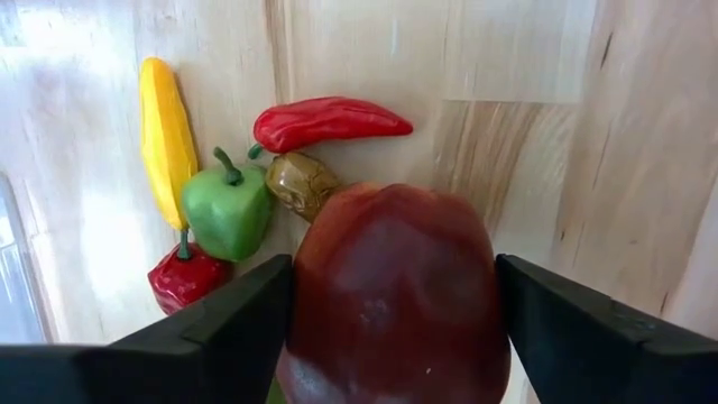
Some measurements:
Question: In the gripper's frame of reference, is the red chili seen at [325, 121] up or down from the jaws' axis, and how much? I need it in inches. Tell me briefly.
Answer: Move the gripper 1.6 in up.

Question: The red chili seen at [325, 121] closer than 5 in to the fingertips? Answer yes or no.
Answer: Yes

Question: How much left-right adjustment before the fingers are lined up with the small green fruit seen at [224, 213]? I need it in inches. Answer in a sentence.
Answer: The off-center distance of the small green fruit seen at [224, 213] from the gripper centerline is 2.2 in to the left.

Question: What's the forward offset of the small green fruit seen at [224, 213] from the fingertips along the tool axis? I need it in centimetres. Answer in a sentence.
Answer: Looking down the gripper's axis, the fingertips are behind the small green fruit seen at [224, 213] by 1.6 cm.

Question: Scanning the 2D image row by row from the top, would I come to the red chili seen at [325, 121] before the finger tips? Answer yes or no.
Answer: Yes.

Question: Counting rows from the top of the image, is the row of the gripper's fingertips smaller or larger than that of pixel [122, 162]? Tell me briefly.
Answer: The row number is larger for the gripper's fingertips.

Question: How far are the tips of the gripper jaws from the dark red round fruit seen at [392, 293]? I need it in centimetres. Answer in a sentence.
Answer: The Euclidean distance from the gripper fingertips to the dark red round fruit seen at [392, 293] is 2.1 cm.

